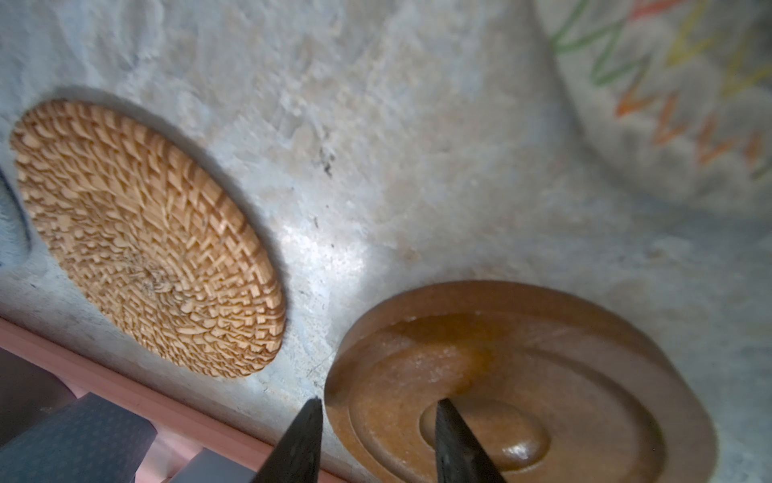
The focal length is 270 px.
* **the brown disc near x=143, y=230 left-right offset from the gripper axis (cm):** 7 to the left
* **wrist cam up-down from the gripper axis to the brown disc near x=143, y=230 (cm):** 6 up
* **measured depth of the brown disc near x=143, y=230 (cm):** 9
